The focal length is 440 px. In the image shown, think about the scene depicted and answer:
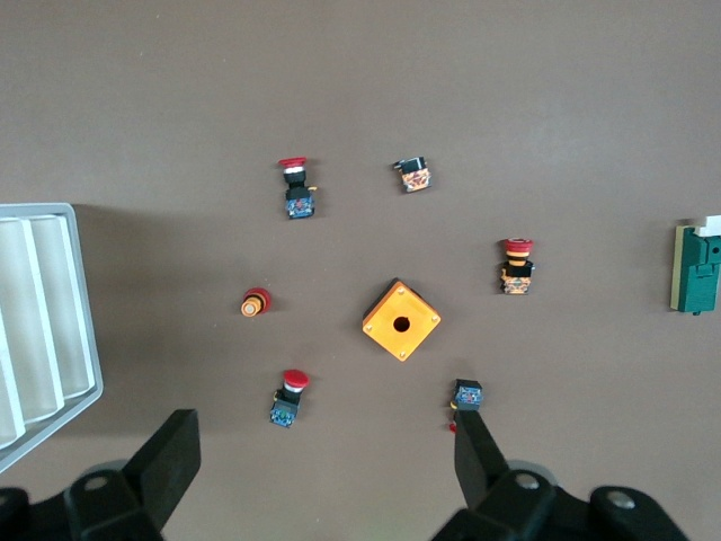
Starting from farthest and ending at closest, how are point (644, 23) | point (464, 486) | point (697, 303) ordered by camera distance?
point (697, 303)
point (644, 23)
point (464, 486)

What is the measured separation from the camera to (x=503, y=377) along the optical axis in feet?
2.145

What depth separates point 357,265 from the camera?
62.1 centimetres

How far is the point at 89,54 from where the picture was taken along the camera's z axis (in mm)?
567

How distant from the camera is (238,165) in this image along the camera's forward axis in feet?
1.949

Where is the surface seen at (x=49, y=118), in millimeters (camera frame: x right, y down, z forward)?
(-423, -211, 581)

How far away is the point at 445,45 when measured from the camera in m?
0.568

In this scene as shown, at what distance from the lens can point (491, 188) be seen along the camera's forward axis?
1.975 ft

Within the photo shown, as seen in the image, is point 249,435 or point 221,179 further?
point 249,435

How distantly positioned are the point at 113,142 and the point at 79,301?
0.227 meters

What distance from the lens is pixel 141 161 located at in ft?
1.944

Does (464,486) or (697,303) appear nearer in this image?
(464,486)

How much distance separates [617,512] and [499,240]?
55.0 cm

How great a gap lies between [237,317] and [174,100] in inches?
12.07

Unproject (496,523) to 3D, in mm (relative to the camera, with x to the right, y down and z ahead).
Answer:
(27, 50, 87)

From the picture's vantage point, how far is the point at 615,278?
62.7 cm

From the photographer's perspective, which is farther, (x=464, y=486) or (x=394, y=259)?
(x=394, y=259)

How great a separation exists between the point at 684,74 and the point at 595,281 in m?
0.294

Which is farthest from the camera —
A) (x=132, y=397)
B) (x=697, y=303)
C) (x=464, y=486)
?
(x=132, y=397)

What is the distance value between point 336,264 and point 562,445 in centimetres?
45.2

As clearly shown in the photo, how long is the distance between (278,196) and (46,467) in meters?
0.561

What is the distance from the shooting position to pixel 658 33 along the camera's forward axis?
56.6 centimetres

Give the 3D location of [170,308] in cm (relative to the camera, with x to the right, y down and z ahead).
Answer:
(-28.0, 4.7, 63.1)
